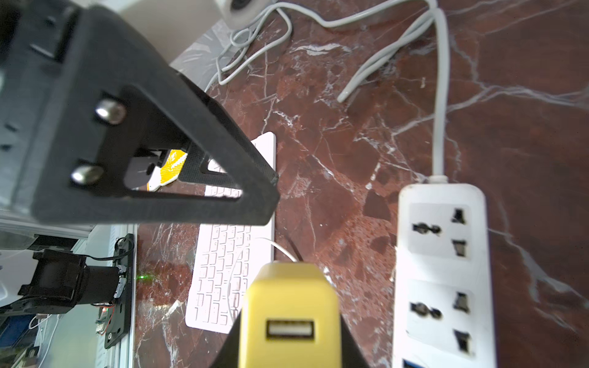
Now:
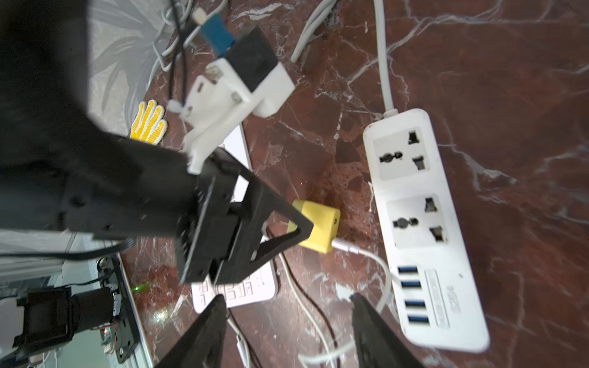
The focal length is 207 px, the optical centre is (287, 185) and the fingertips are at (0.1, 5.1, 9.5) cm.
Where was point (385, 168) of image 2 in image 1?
[416, 239]
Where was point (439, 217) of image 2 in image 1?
[469, 321]
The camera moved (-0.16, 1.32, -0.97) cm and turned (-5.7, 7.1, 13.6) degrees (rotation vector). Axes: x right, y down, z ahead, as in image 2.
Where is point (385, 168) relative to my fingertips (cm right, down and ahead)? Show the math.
In image 1: (416, 239)
Lens distortion: small, but non-square pixels can throw off triangulation
Estimated depth ≈ 16.7 cm
Right of the camera ≈ 7.9 cm
Down from the camera ≈ -1.2 cm
From the fingertips = (right, down, depth) - fingertips = (7.9, -1.2, 16.7) - (0.1, 5.1, 9.5) = (7.8, -6.3, 7.2) cm
If I closed now, would that point be between the fingertips? no
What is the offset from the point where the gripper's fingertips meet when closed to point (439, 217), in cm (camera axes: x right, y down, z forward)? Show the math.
In image 1: (469, 321)
Lens distortion: small, but non-square pixels can throw off triangulation
Estimated depth ≈ 14.5 cm
Right of the camera = (x - centre x) × depth / focal length = (439 - 287) × 14.5 / 207 = 10.6 cm
Down from the camera = (y - centre y) × depth / focal length = (217 - 185) × 14.5 / 207 = 2.2 cm
From the fingertips = (right, down, depth) - fingertips = (10.6, 2.2, 14.5) - (0.1, 5.1, 9.5) = (10.5, -2.9, 5.0) cm
If I closed now, would that point be between the fingertips? no
